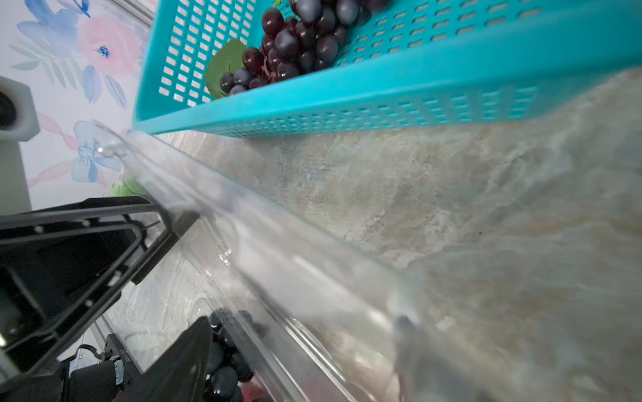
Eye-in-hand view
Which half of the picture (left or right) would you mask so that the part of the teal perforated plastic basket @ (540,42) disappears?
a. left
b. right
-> b
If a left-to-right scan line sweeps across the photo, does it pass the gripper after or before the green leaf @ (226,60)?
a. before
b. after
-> b
